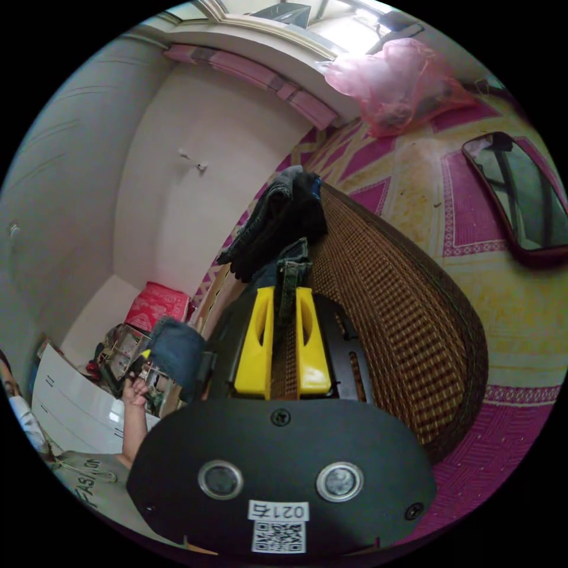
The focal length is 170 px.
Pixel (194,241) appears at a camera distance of 259 cm.
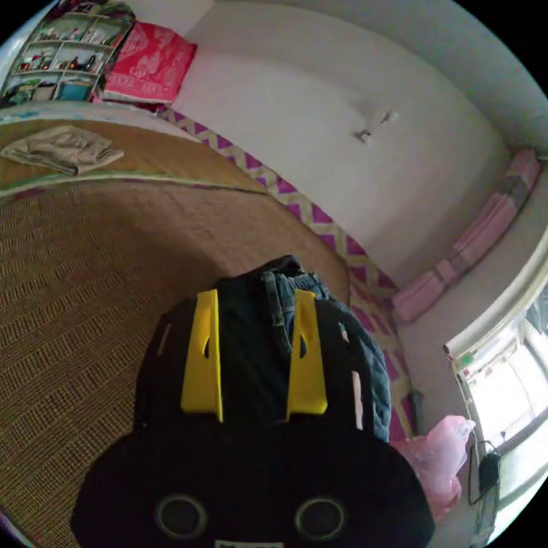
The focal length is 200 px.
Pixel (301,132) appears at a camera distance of 184 cm.
